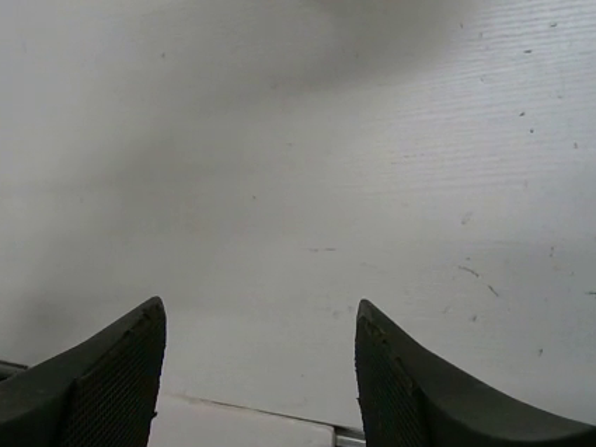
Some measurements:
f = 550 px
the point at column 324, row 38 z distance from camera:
461 mm
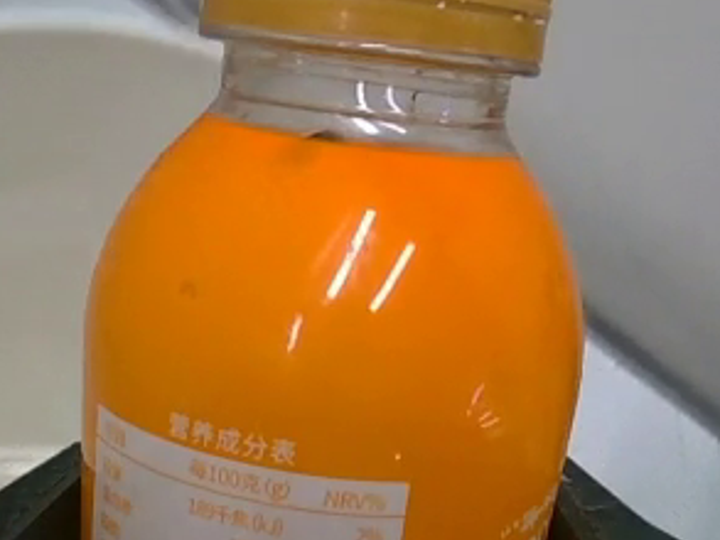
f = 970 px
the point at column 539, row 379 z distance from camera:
105 mm
